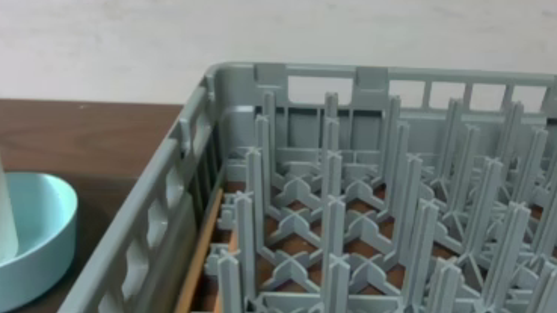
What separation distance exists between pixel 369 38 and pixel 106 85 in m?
0.318

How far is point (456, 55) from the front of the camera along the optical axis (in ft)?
1.815

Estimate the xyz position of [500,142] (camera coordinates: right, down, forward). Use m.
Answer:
(0.188, -0.012, 0.400)

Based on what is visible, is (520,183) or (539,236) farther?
(520,183)

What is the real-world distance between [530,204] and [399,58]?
243 millimetres

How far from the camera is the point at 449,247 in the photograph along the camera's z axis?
13.53 inches

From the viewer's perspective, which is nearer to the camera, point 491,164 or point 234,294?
point 234,294

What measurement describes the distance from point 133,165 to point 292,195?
176 millimetres

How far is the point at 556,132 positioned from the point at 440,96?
123 millimetres

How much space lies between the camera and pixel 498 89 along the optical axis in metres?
0.466

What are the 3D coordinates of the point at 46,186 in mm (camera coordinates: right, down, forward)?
(-165, 22, 363)

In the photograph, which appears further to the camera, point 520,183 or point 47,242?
point 520,183

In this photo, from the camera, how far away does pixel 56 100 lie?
2.060ft

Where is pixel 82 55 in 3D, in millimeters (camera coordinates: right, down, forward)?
(-227, -117, 596)

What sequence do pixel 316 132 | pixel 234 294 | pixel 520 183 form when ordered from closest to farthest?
pixel 234 294, pixel 520 183, pixel 316 132

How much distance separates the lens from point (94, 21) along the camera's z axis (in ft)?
1.889

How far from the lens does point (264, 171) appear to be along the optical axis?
39.0 cm

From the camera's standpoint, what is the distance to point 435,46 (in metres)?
0.551

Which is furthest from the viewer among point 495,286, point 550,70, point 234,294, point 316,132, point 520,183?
point 550,70

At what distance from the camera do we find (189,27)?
56.9cm

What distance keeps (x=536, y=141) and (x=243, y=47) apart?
1.100 feet

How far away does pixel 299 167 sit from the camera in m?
0.430

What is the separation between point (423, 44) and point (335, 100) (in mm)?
191
